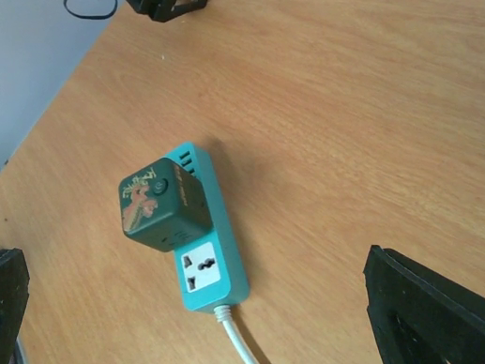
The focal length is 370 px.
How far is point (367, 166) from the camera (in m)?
0.297
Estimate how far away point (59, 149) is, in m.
0.578
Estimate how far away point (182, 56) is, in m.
0.496
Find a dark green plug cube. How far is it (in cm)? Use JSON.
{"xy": [162, 197], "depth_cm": 29.1}
